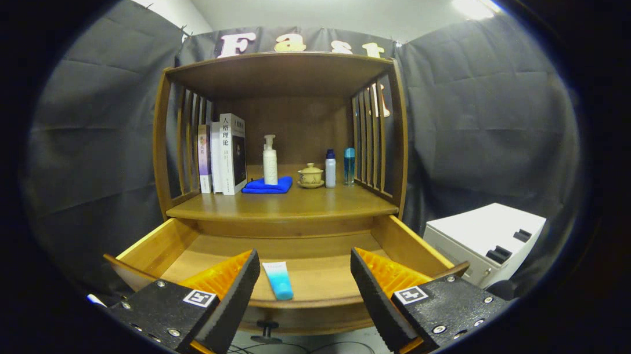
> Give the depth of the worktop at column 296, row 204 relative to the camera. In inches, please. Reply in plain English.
The estimated depth of the worktop at column 296, row 204 from the camera is 17.3 inches.
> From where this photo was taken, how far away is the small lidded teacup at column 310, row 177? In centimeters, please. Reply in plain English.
The camera sees the small lidded teacup at column 310, row 177 at a depth of 58.3 centimeters.
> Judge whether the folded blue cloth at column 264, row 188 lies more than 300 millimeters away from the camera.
Yes.
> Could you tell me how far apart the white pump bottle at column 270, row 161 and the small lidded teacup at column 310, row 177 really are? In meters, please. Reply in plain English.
As the crow flies, the white pump bottle at column 270, row 161 to the small lidded teacup at column 310, row 177 is 0.135 meters.
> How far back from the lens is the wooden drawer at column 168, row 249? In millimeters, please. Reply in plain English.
Seen from the camera, the wooden drawer at column 168, row 249 lies at a depth of 289 millimeters.
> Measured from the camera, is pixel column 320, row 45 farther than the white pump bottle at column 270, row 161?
Yes.
